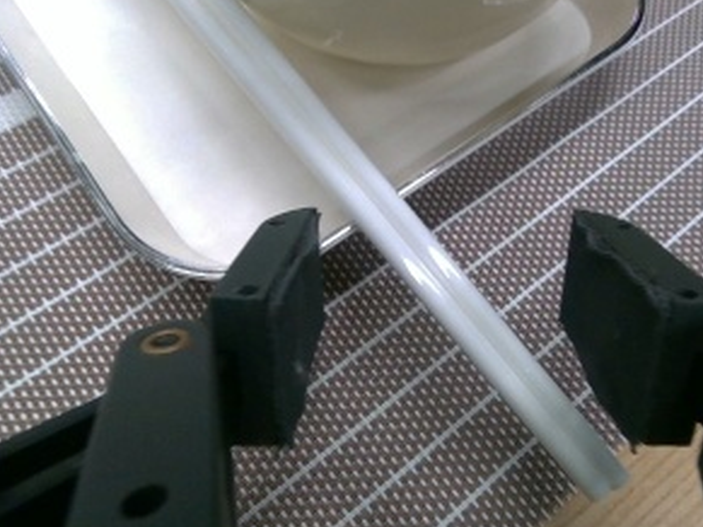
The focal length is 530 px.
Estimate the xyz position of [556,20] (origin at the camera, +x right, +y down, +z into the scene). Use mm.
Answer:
(61, -72, 148)

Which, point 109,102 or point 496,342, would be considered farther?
point 109,102

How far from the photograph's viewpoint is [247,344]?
0.241ft

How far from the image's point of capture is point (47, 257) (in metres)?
0.130

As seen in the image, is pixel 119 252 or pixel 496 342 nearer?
pixel 496 342

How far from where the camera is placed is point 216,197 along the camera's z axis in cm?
13.1

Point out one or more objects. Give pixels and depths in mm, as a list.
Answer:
- tray [141, 197]: 125 mm

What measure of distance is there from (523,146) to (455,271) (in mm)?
66

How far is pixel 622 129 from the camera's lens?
13.7 cm

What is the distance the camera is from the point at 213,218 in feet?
0.423

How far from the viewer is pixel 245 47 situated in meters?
0.120

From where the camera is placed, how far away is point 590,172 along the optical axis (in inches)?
5.20

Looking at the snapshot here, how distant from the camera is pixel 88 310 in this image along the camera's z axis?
0.124 m

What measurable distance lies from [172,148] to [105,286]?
0.123ft

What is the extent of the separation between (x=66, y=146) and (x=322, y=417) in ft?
0.260

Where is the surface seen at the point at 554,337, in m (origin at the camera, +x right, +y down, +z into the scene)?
(0.047, 0.017, 0.116)

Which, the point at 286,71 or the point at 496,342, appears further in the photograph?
the point at 286,71

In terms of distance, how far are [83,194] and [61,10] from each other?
0.060 metres
